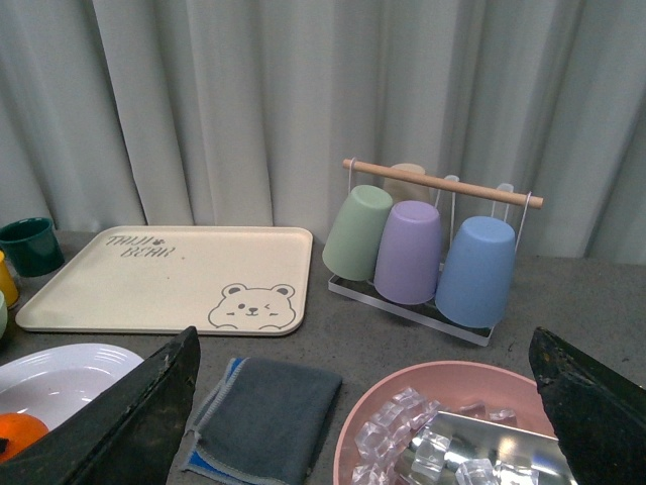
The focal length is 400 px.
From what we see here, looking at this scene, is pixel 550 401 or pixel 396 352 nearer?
pixel 550 401

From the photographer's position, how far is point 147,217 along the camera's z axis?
0.716 m

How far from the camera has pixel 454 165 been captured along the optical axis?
0.655 metres

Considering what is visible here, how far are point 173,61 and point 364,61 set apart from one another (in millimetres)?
281

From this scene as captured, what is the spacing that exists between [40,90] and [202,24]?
288mm

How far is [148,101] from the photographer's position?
0.586m

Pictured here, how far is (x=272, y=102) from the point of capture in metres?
0.612

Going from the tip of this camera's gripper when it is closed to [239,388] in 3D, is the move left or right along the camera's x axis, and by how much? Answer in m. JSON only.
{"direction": "left", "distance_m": 0.094}

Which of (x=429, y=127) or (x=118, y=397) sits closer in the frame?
(x=118, y=397)

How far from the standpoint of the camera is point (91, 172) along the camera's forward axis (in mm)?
670

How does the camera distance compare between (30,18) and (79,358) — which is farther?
(30,18)

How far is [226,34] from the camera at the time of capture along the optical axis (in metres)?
0.534

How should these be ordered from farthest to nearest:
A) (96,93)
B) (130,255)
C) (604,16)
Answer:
1. (130,255)
2. (96,93)
3. (604,16)

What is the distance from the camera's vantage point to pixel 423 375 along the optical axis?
33.2 cm

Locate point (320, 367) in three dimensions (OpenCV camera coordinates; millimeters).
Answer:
(-3, 137, 459)

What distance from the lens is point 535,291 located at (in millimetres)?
584

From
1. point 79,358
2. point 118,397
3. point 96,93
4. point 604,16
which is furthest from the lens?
point 96,93

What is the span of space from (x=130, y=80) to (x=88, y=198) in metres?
0.252

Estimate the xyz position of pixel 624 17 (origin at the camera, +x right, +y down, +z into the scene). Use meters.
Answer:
(0.389, -0.297, 0.517)

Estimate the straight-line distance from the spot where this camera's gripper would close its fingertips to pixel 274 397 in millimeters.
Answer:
333

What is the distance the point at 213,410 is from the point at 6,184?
603mm

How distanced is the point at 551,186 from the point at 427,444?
525mm

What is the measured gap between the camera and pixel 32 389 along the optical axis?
0.412 m

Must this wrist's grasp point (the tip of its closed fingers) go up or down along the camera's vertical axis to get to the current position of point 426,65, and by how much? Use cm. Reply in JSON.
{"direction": "up", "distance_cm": 27.6}

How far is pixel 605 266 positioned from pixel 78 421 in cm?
76.1

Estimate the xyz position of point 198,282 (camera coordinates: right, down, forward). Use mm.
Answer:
(-186, 52, 597)

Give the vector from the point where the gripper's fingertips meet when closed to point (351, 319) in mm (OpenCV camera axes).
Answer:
(29, 73, 430)
